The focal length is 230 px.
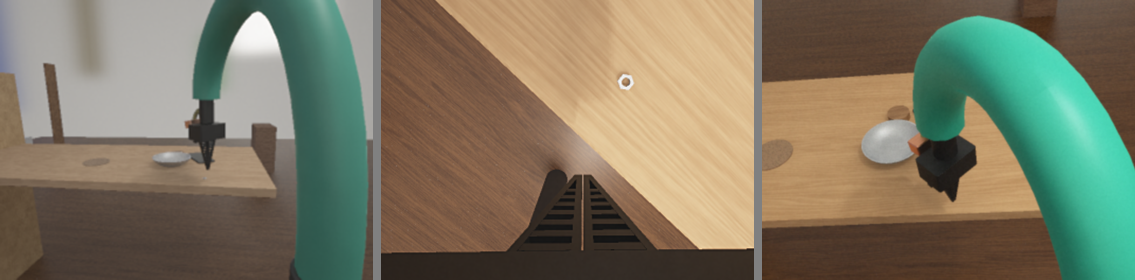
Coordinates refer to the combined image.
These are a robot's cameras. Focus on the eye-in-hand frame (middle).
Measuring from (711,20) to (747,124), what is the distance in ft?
0.262

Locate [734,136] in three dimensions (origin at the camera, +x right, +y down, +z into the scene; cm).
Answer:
(12.5, -0.3, 16.3)

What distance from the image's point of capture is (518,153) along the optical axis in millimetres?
972

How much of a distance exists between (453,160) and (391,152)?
240 millimetres

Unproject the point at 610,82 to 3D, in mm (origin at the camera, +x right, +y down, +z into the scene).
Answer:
(31, -41, 159)

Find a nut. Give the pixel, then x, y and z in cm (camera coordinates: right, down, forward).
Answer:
[630, 82], at (4.3, -4.0, 15.3)

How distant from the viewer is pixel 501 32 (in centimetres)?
15.5

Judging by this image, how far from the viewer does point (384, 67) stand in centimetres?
91.4

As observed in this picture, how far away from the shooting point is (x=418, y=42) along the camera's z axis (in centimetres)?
88.3

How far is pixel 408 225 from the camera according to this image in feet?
3.562

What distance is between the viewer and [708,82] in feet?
0.505

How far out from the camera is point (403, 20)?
866mm

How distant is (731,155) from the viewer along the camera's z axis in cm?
16.7
